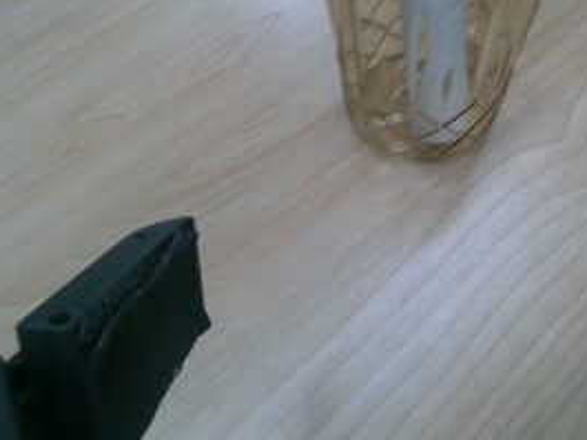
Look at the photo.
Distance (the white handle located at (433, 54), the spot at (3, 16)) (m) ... 0.263
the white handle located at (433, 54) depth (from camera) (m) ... 0.156
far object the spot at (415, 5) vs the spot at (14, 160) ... spot at (14, 160)
